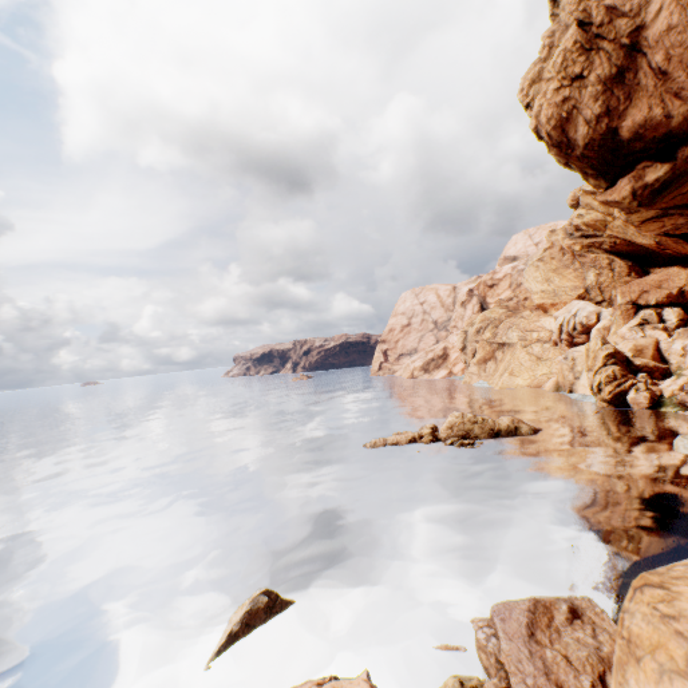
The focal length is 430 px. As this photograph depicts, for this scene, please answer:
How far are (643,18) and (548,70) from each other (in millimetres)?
7971

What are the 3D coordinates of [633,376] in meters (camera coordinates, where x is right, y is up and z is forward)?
(33.57, -3.81, 49.71)

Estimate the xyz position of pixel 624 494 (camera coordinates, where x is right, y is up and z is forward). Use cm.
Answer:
(1672, -898, 2572)

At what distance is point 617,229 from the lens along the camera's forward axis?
62.6m

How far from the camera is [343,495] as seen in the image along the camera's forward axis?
100 feet

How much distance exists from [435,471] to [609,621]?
68.0ft

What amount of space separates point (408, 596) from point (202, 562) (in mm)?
11261

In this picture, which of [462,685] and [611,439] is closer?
[462,685]

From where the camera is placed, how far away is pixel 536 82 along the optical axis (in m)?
32.1

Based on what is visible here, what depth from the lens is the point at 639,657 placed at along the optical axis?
13.6 ft

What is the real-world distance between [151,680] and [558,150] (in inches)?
1420

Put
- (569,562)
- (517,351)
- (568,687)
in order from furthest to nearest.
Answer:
(517,351)
(569,562)
(568,687)

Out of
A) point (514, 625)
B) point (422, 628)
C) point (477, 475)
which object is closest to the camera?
point (514, 625)

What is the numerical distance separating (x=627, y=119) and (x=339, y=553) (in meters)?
29.6

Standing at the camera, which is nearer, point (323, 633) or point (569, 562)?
point (323, 633)

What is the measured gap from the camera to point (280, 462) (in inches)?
1635

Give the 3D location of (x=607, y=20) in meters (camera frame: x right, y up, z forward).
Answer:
(15.12, 18.58, 24.29)

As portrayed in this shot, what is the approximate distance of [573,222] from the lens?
69525 millimetres

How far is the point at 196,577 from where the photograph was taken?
2131 centimetres

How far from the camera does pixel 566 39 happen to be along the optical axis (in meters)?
27.2

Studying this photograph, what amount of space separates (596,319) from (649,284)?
10499 mm

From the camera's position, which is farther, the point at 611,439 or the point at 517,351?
the point at 517,351

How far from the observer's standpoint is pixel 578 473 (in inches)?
1182
